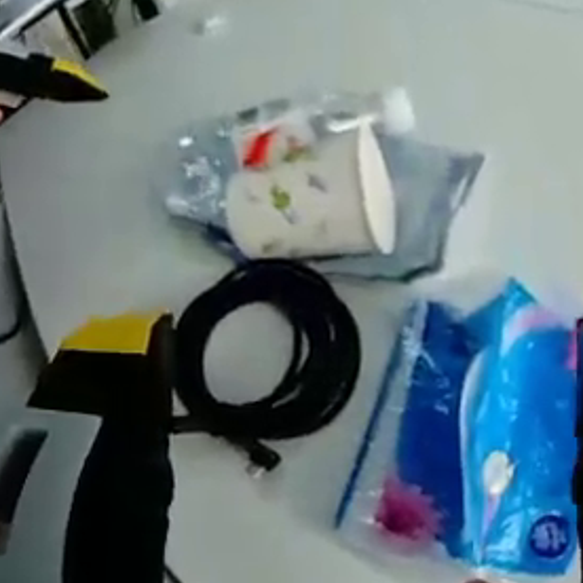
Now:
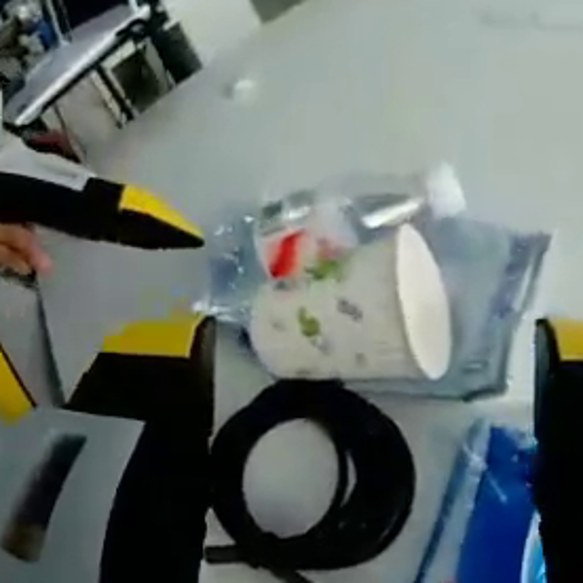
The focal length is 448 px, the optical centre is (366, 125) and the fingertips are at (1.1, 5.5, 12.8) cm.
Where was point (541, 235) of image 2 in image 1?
[476, 156]
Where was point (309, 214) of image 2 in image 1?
[280, 119]
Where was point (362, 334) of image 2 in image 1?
[325, 209]
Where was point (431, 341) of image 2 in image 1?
[382, 223]
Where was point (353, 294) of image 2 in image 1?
[321, 171]
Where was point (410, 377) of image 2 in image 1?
[365, 249]
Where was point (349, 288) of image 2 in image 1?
[319, 169]
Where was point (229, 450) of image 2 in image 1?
[190, 334]
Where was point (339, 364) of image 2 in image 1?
[301, 234]
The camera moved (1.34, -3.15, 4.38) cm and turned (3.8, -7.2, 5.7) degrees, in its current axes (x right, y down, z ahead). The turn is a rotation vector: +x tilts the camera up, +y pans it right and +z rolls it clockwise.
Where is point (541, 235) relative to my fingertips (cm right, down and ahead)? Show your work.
Match in image 1: (476, 156)
Lens distortion: too large to triangulate
Depth by eye ≈ 23.1 cm
Right of the camera ≈ 9.8 cm
Down from the camera ≈ 6.2 cm
From the fingertips = (right, down, depth) - fingertips = (9.8, 6.2, 23.1) - (1.1, 5.5, 12.8) = (8.7, 0.7, 10.3) cm
If I closed now, would that point be between the fingertips? no
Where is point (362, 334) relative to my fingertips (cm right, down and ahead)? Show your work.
Match in image 1: (325, 209)
Lens distortion: too large to triangulate
Depth by eye ≈ 16.5 cm
Right of the camera ≈ -0.2 cm
Down from the camera ≈ 8.4 cm
From the fingertips = (right, down, depth) - fingertips = (-0.2, 8.4, 16.5) - (1.1, 5.5, 12.8) = (-1.3, 2.9, 3.7) cm
If I closed now, would that point be between the fingertips? no
